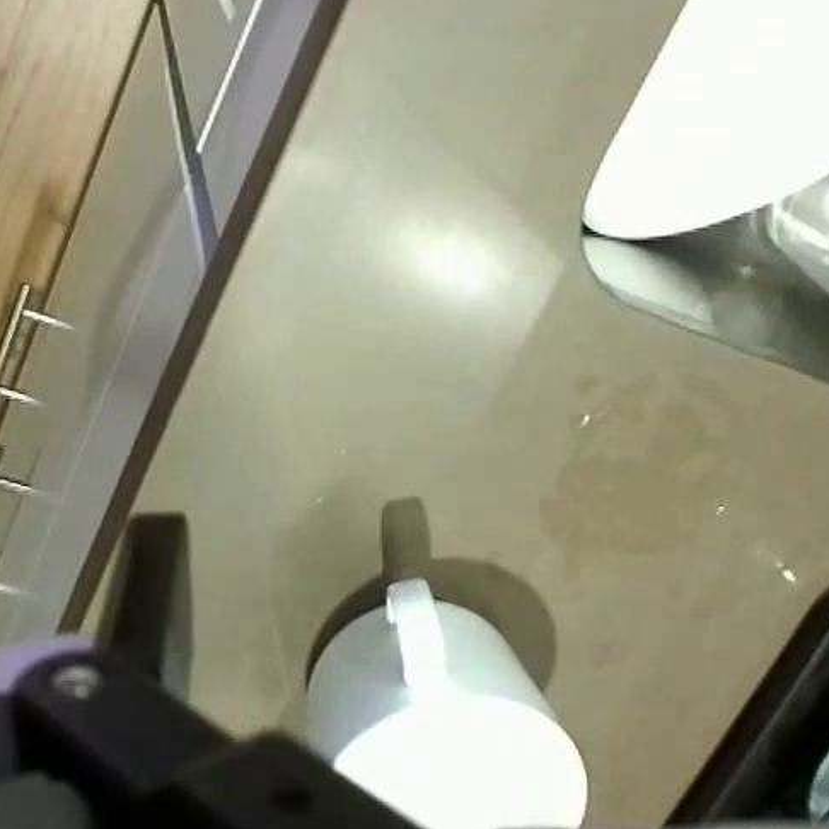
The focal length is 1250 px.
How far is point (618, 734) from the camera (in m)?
0.493
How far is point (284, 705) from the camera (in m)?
0.466
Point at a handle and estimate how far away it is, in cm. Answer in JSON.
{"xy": [410, 606], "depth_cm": 39.1}
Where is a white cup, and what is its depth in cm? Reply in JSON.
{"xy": [434, 725], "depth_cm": 39.1}
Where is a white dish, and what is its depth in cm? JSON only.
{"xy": [828, 29], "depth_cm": 46.7}
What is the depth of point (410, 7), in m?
0.358
